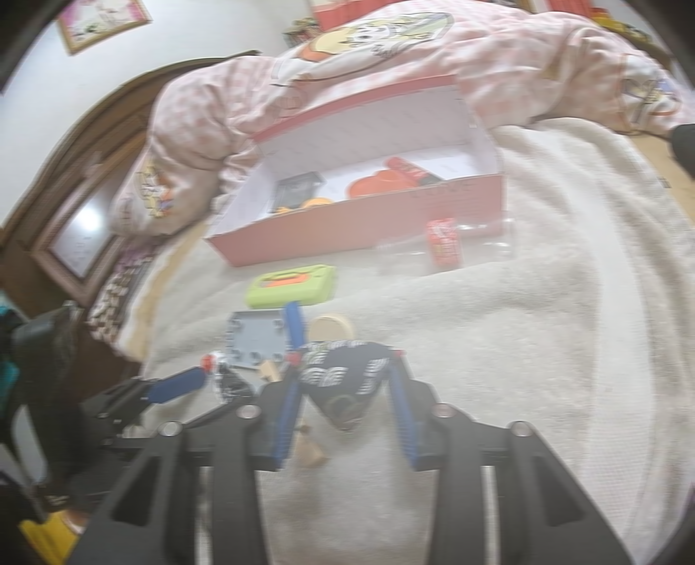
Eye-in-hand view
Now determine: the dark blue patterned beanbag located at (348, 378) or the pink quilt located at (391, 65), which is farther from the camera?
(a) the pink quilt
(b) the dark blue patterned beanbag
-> (a) the pink quilt
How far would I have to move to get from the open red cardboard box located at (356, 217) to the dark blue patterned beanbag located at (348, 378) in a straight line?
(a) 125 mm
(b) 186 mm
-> (a) 125 mm
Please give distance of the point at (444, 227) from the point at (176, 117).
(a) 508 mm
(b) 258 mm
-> (a) 508 mm
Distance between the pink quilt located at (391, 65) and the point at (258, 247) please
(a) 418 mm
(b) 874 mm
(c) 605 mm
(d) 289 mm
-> (d) 289 mm
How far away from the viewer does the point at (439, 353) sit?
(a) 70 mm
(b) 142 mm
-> (b) 142 mm
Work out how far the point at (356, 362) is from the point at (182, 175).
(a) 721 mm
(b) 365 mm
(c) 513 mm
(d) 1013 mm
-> (c) 513 mm
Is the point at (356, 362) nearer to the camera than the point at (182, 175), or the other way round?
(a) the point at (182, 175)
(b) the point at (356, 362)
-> (b) the point at (356, 362)
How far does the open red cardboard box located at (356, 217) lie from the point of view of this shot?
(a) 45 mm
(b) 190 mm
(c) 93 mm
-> (b) 190 mm
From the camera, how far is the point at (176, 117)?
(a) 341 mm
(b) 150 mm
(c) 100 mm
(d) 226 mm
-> (a) 341 mm
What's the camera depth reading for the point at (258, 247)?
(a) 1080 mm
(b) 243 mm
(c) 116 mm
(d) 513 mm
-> (b) 243 mm
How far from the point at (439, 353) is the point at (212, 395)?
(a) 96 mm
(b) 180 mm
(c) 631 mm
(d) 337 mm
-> (b) 180 mm
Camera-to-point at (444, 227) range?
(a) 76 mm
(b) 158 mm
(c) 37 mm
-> (b) 158 mm
